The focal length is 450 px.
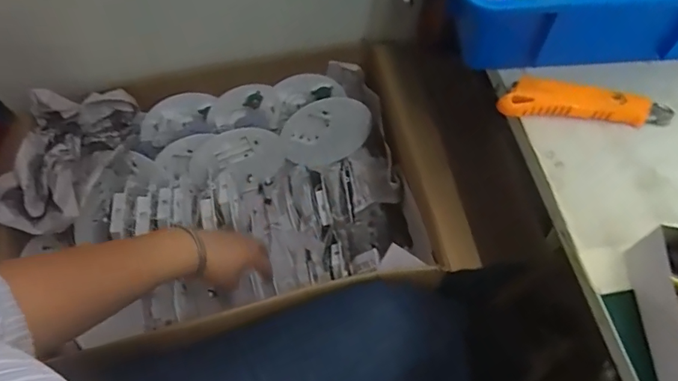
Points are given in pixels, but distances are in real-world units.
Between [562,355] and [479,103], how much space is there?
1.401ft

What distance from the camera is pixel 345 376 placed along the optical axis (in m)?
0.444

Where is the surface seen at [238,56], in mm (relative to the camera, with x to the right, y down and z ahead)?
(-149, -200, 667)

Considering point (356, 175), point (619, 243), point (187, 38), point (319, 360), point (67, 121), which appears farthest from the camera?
point (356, 175)

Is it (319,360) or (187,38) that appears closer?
(319,360)

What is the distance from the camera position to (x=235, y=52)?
0.650 metres

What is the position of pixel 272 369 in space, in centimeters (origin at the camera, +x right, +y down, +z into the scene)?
(-6.5, 17.5, 44.0)

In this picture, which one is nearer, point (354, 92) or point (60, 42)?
point (60, 42)

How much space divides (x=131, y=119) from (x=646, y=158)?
624 millimetres

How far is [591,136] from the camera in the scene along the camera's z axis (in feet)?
1.314

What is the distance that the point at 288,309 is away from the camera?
1.669 feet

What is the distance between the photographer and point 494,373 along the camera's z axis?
765 millimetres

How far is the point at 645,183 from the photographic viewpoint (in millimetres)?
377

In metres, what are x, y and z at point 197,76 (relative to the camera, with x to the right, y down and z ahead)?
(-0.217, -0.175, 0.687)

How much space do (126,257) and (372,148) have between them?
0.450 metres

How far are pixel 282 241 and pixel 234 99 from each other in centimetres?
23.8

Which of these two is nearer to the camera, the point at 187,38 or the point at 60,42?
the point at 60,42

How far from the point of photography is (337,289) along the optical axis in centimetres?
50.4

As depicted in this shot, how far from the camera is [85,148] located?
639 mm

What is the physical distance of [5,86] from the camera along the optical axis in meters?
0.597

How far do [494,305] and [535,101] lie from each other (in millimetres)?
465

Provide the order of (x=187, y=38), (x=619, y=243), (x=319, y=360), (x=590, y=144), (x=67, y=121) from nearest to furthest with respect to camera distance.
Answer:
(x=619, y=243)
(x=590, y=144)
(x=319, y=360)
(x=187, y=38)
(x=67, y=121)

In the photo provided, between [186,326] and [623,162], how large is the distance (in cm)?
46.2
